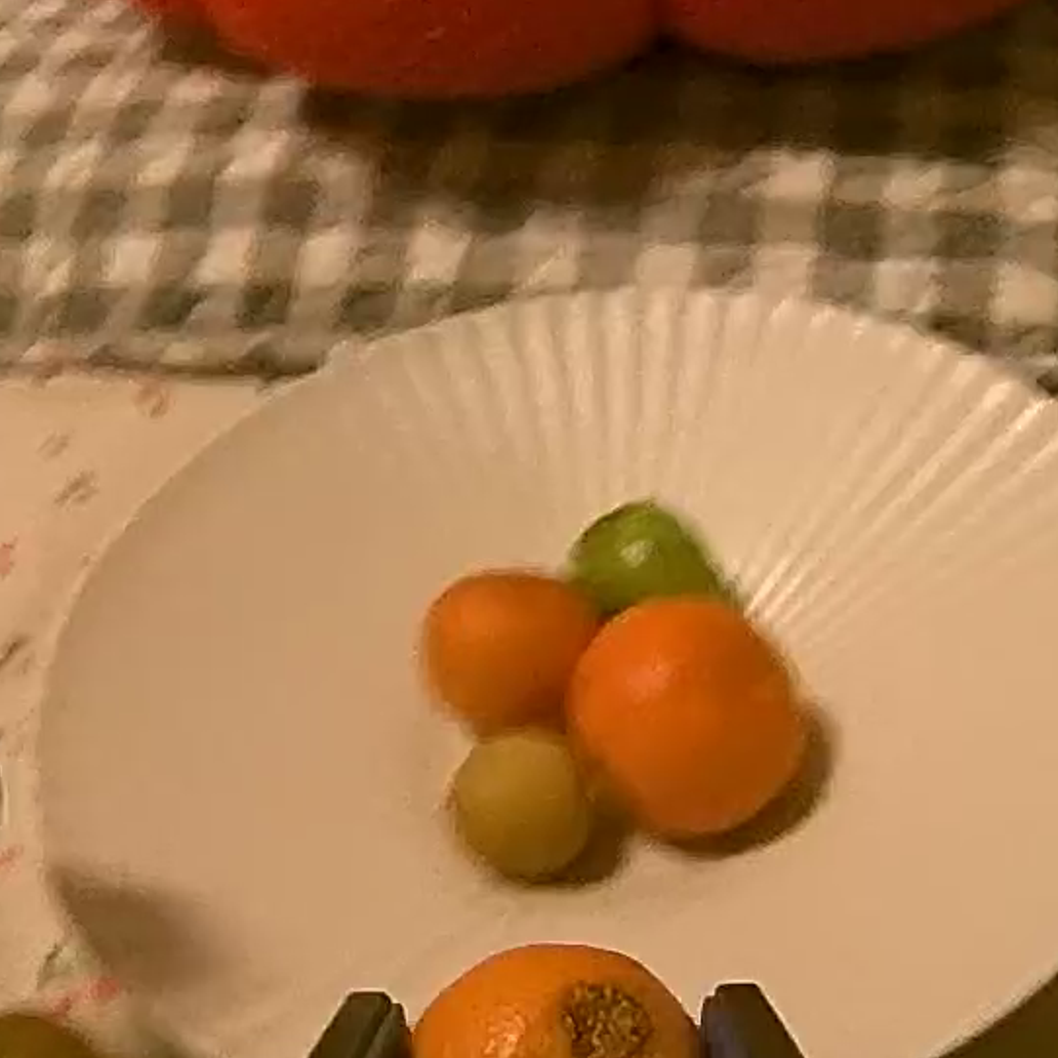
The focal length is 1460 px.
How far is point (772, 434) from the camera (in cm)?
31.3
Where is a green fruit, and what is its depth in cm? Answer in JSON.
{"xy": [637, 553], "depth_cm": 28.7}
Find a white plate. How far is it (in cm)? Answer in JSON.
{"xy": [951, 563], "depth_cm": 28.3}
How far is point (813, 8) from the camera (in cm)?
33.6
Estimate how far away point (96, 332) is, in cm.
40.3
